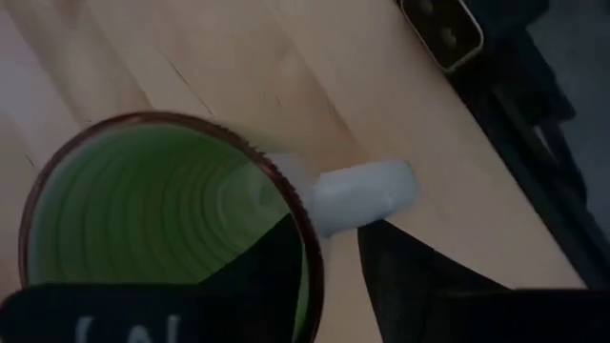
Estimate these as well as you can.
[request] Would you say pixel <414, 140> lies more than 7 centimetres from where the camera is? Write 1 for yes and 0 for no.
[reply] 1
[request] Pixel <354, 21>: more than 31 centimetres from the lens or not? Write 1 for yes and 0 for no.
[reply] 0
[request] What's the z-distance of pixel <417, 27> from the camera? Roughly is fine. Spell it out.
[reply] fifteen centimetres
